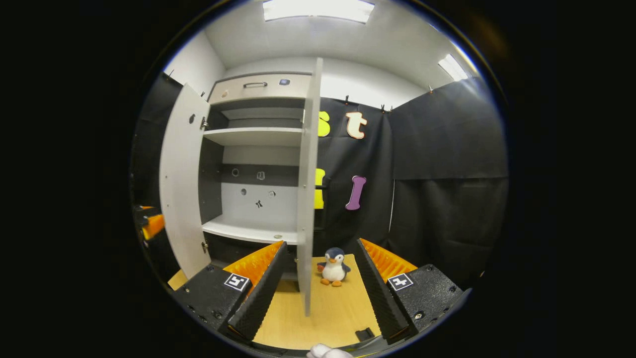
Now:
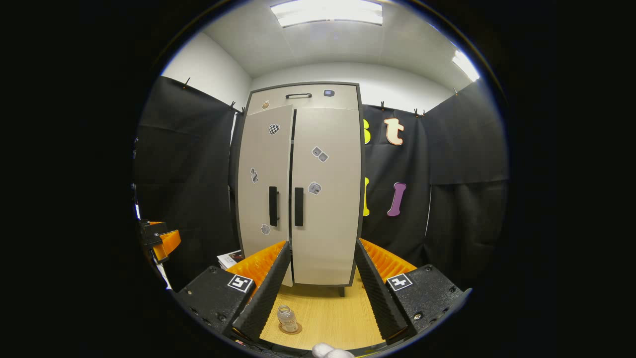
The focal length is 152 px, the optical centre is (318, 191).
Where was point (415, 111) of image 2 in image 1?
[382, 107]
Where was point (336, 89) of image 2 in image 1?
[292, 79]
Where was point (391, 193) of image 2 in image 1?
[350, 186]
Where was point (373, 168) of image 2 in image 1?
[331, 160]
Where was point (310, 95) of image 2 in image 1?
[265, 84]
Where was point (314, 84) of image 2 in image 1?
[273, 74]
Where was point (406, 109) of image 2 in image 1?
[373, 104]
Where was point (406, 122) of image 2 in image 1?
[370, 116]
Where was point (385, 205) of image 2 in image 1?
[343, 198]
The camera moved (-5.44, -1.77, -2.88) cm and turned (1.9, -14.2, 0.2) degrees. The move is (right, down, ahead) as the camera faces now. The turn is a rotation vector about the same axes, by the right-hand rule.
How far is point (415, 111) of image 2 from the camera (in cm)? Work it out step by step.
Same point in image 1: (382, 107)
Lens distortion: too large to triangulate
Depth: about 91.6 cm
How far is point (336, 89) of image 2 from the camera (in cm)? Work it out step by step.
Same point in image 1: (292, 79)
Lens distortion: too large to triangulate
Depth: about 48.6 cm
